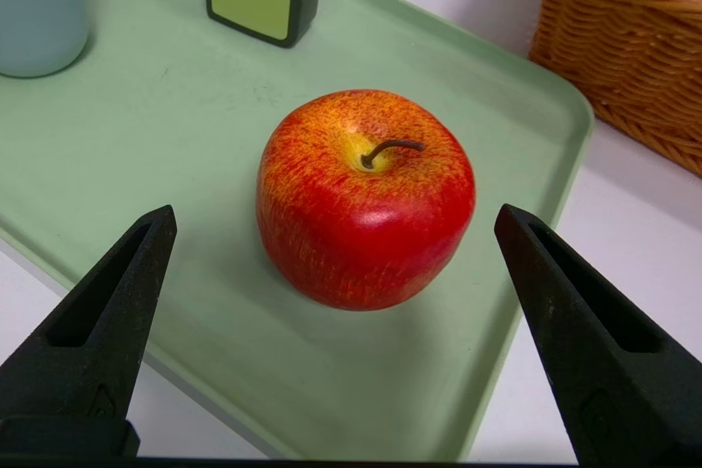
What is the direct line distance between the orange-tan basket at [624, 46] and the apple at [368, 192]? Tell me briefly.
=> About 196 millimeters.
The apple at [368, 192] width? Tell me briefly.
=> That'd be about 74 millimeters.
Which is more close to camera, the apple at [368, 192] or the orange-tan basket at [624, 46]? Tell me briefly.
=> The nearer one is the apple.
